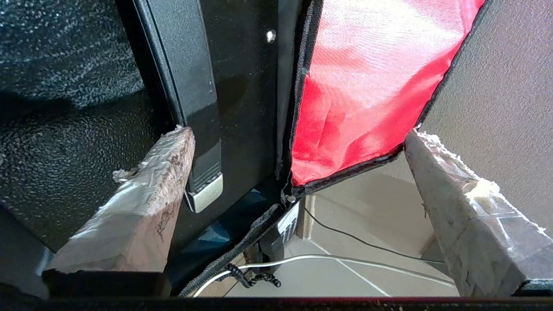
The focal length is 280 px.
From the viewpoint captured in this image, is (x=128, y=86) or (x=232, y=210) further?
(x=232, y=210)

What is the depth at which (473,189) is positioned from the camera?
0.088 meters

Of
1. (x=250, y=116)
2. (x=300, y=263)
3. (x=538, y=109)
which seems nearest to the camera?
(x=250, y=116)

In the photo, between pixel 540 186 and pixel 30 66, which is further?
pixel 540 186

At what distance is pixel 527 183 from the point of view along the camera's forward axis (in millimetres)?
329

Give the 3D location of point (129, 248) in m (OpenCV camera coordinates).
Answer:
(-0.036, 0.022, 0.067)

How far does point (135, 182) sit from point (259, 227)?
7.80 inches

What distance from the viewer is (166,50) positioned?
0.121 m

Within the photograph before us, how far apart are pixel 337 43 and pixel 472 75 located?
188 mm

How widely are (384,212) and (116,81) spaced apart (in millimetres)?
501

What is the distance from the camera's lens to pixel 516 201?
1.145 ft

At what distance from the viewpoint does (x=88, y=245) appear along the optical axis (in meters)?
0.067

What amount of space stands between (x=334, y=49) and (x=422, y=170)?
0.144 meters

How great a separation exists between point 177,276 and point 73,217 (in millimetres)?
102

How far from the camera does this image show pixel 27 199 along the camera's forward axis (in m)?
0.118

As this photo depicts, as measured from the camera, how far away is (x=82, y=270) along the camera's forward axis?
6.1 centimetres

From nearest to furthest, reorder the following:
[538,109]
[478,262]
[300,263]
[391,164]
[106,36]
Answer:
[478,262] < [106,36] < [538,109] < [391,164] < [300,263]

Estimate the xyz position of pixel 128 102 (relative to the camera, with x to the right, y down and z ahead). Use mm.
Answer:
(-72, -27, 132)

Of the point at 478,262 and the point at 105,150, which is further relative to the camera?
the point at 105,150

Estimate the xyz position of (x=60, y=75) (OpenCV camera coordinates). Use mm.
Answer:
(-83, -32, 105)

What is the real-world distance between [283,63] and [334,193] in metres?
0.422

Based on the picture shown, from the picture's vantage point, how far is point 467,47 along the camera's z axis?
11.50 inches

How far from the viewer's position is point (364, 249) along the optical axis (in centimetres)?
64.3
